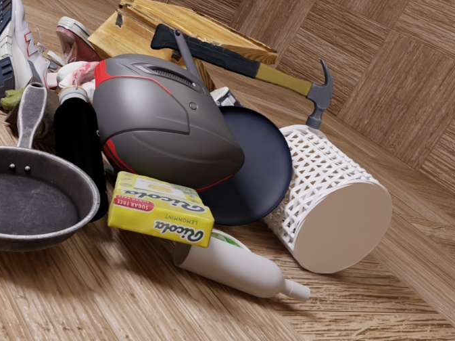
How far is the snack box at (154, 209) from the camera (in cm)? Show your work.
Edge pixels: (112, 199), (214, 223)
Actual size across the view ≈ 13.4 cm
Size in the image = √((214 - 112)² + (223 - 199)²) = 105 px
Focal length ≈ 620 px
Depth = focal length × actual size / size in the image = 620 × 13.4 / 105 = 79.1 cm
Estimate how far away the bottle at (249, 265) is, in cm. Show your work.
Edge pixels: (174, 243), (310, 294)
Actual size across the view ≈ 19.3 cm
Size in the image = √((310 - 174)² + (294 - 243)²) = 145 px
Depth = focal length × actual size / size in the image = 620 × 19.3 / 145 = 82.5 cm
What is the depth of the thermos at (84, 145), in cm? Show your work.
Edge pixels: (69, 86), (90, 222)
Actual size across the view ≈ 18.6 cm
Size in the image = √((90 - 69)² + (222 - 86)²) = 138 px
Depth = focal length × actual size / size in the image = 620 × 18.6 / 138 = 83.6 cm
